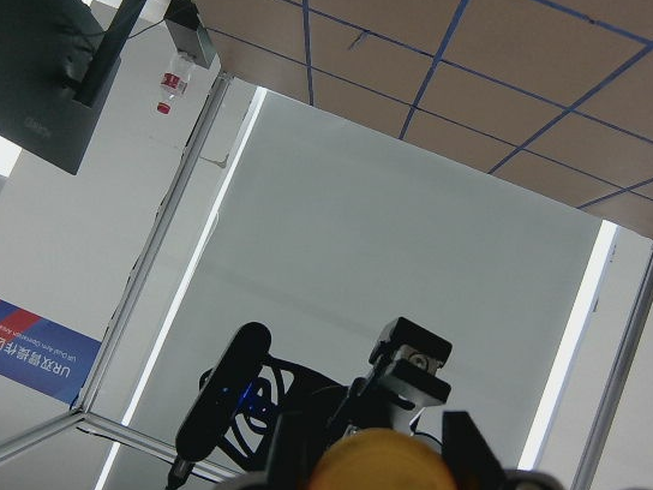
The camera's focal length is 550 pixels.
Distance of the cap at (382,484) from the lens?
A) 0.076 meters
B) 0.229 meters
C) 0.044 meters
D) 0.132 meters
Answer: D
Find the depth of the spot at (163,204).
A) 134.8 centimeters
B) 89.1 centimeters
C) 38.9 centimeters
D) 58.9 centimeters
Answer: A
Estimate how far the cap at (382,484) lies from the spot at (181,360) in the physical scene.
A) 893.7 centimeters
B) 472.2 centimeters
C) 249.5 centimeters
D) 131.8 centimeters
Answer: C
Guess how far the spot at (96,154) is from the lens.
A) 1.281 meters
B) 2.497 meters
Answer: B
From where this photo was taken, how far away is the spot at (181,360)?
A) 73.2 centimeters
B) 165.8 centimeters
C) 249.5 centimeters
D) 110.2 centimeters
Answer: C
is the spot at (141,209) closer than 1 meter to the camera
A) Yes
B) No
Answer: B
